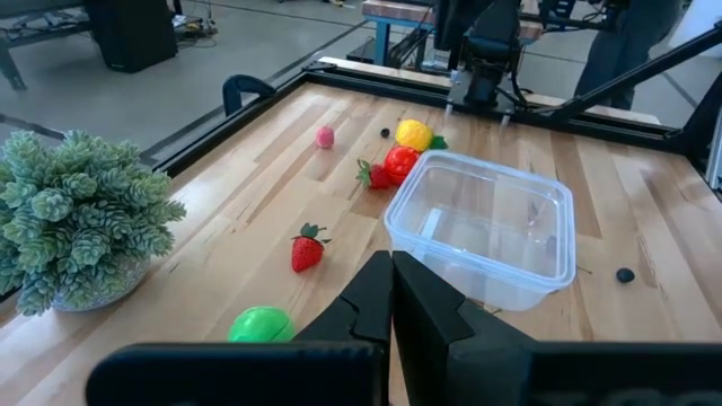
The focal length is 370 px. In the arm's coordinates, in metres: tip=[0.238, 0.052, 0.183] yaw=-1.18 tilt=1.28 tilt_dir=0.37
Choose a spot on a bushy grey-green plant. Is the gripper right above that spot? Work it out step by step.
Bushy grey-green plant: pixel (86, 208)
Where the gripper would land: below the picture
Offset right in the picture ≈ -0.202 m
Offset up in the picture ≈ 0.129 m
Picture right, in the arm's axes = (cos(yaw), sin(yaw)) = (cos(-1.18), sin(-1.18)) = (0.381, -0.925)
Picture up, in the arm's axes = (-sin(yaw), cos(yaw)) = (0.925, 0.381)
Move = offset right × picture right + offset up × picture up = -0.202 × (0.381, -0.925) + 0.129 × (0.925, 0.381) = (0.042, 0.236) m
Goal = tip + move = (0.238, 0.052) + (0.042, 0.236) = (0.280, 0.288) m
Distance to move = √(0.042² + 0.236²) = 0.240 m
Lined up (within 0.02 m)? 0.240 ≥ 0.02, so no
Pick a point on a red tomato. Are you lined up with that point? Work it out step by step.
Red tomato: pixel (402, 157)
Where the gripper would land: below the picture
Offset right in the picture ≈ 0.050 m
Offset up in the picture ≈ 0.353 m
Picture right, in the arm's axes = (cos(yaw), sin(yaw)) = (cos(-1.18), sin(-1.18)) = (0.381, -0.925)
Picture up, in the arm's axes = (-sin(yaw), cos(yaw)) = (0.925, 0.381)
Move = offset right × picture right + offset up × picture up = 0.050 × (0.381, -0.925) + 0.353 × (0.925, 0.381) = (0.346, 0.088) m
Goal = tip + move = (0.238, 0.052) + (0.346, 0.088) = (0.584, 0.140) m
Distance to move = √(0.346² + 0.088²) = 0.357 m
Lined up (within 0.02 m)? 0.357 ≥ 0.02, so no
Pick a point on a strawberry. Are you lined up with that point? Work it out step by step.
Strawberry: pixel (307, 253)
Where the gripper would land: below the picture
Offset right in the picture ≈ -0.055 m
Offset up in the picture ≈ 0.188 m
Picture right, in the arm's axes = (cos(yaw), sin(yaw)) = (cos(-1.18), sin(-1.18)) = (0.381, -0.925)
Picture up, in the arm's axes = (-sin(yaw), cos(yaw)) = (0.925, 0.381)
Move = offset right × picture right + offset up × picture up = -0.055 × (0.381, -0.925) + 0.188 × (0.925, 0.381) = (0.153, 0.123) m
Goal = tip + move = (0.238, 0.052) + (0.153, 0.123) = (0.391, 0.175) m
Distance to move = √(0.153² + 0.123²) = 0.196 m
Lined up (within 0.02 m)? 0.196 ≥ 0.02, so no
